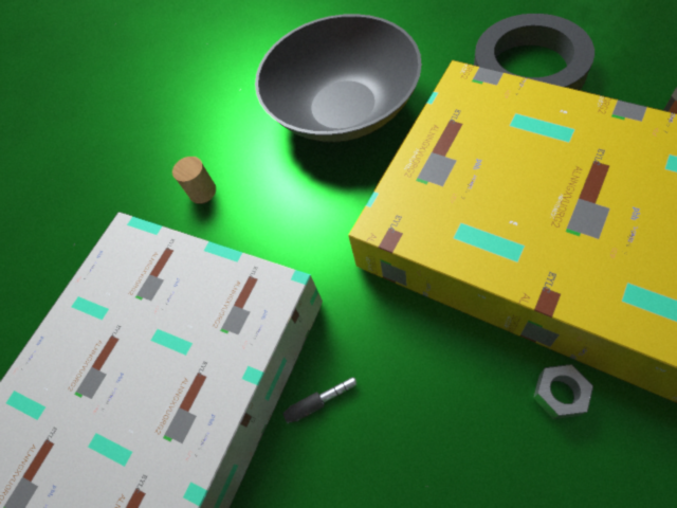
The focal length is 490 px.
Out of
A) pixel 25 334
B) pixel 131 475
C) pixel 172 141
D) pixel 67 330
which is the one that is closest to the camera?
pixel 131 475

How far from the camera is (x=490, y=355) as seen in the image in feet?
1.226

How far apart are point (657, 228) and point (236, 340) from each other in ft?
1.020

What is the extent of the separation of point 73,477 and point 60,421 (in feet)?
0.136

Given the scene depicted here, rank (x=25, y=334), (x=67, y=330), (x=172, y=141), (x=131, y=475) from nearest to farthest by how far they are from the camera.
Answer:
(x=131, y=475), (x=67, y=330), (x=25, y=334), (x=172, y=141)

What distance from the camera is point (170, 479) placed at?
314mm

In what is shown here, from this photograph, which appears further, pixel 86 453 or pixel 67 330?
pixel 67 330

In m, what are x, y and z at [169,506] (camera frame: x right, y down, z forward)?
(-0.107, 0.159, 0.306)

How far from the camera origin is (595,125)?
0.393 m

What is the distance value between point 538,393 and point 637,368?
2.56 inches

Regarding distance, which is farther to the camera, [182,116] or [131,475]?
[182,116]

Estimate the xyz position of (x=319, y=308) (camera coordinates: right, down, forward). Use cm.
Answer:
(-1.6, 4.6, 41.3)

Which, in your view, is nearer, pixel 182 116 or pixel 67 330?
pixel 67 330

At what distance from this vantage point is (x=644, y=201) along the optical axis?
1.163 ft

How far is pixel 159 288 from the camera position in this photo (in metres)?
0.384

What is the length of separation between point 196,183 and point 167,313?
0.473ft

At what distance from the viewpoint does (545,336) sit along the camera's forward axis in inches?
13.94

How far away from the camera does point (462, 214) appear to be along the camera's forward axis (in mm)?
372

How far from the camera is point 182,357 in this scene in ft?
1.158

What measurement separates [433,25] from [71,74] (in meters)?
0.454

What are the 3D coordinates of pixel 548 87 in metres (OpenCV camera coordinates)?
(0.181, -0.144, 0.419)

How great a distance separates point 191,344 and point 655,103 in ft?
1.546

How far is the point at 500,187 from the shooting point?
378mm
